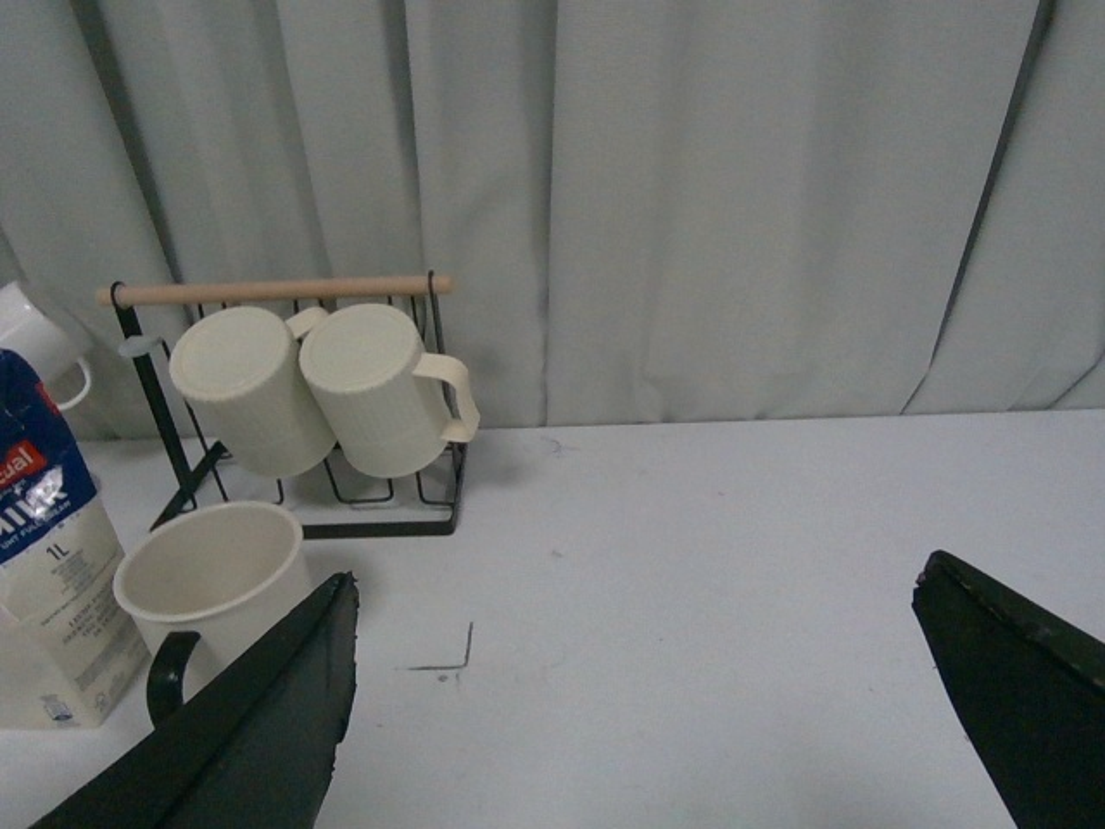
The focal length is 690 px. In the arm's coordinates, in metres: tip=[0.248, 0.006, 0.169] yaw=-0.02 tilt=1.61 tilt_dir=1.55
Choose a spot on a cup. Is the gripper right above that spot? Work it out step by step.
Cup: pixel (370, 372)
Spot straight below the gripper: below the image
Error right in the image ≈ -0.120 m
Error up in the image ≈ 0.299 m
Image right, in the arm's axes = (cos(yaw), sin(yaw)) = (cos(-0.02), sin(-0.02)) = (1.000, -0.020)
Image up, in the arm's axes = (-sin(yaw), cos(yaw)) = (0.020, 1.000)
Move = error right × image right + error up × image up = -0.120 × (1.000, -0.020) + 0.299 × (0.020, 1.000) = (-0.114, 0.301) m
New position = tip + move = (0.248, 0.006) + (-0.114, 0.301) = (0.134, 0.307) m
Distance to move = √((-0.114)² + 0.301²) = 0.322 m
Lined up (within 0.02 m)? 0.322 ≥ 0.02, so no
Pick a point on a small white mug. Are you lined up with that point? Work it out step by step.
Small white mug: pixel (232, 363)
Spot straight below the gripper: below the image
Error right in the image ≈ -0.206 m
Error up in the image ≈ 0.306 m
Image right, in the arm's axes = (cos(yaw), sin(yaw)) = (cos(-0.02), sin(-0.02)) = (1.000, -0.020)
Image up, in the arm's axes = (-sin(yaw), cos(yaw)) = (0.020, 1.000)
Move = error right × image right + error up × image up = -0.206 × (1.000, -0.020) + 0.306 × (0.020, 1.000) = (-0.200, 0.310) m
New position = tip + move = (0.248, 0.006) + (-0.200, 0.310) = (0.048, 0.316) m
Distance to move = √((-0.200)² + 0.310²) = 0.369 m
Lined up (within 0.02 m)? 0.369 ≥ 0.02, so no
